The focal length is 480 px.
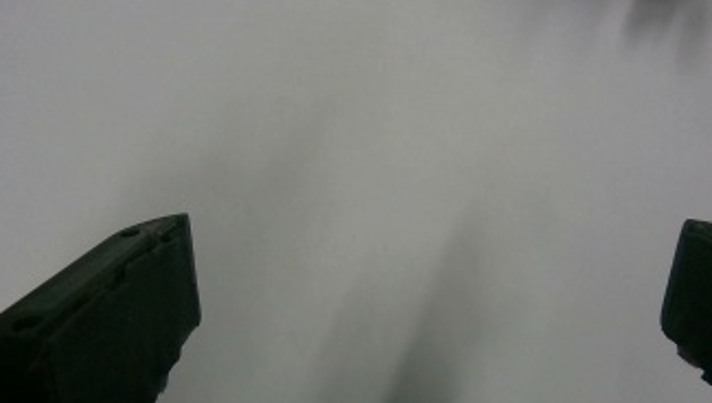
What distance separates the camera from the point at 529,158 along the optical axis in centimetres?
18.9

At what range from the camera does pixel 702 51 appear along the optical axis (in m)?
0.222

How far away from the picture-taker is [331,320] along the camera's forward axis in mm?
157

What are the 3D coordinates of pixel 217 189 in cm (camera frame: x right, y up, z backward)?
(-4.9, 0.4, -17.3)

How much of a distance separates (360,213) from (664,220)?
0.123 meters

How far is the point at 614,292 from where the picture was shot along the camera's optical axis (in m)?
0.169

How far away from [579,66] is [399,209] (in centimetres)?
11.2

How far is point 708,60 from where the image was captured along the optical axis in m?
0.221

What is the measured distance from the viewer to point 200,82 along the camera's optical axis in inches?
7.49

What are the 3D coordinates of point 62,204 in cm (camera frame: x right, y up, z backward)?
(-9.8, -0.1, -16.6)

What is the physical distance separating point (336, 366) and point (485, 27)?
0.161 meters

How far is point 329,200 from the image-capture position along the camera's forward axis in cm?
17.5

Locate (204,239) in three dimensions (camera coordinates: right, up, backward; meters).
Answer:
(-0.051, -0.013, -0.165)

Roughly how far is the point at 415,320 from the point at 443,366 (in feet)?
0.058

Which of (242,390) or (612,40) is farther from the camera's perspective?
(612,40)

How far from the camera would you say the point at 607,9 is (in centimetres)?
22.8

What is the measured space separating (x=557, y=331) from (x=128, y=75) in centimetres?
18.5

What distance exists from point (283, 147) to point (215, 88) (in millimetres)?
37

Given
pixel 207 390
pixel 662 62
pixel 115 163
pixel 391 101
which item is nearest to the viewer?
pixel 207 390

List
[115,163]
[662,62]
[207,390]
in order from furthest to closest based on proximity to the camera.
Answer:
[662,62] > [115,163] > [207,390]

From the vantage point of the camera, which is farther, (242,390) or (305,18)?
(305,18)

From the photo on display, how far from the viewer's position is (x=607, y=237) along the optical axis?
0.583 feet

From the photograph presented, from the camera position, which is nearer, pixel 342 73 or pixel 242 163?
pixel 242 163
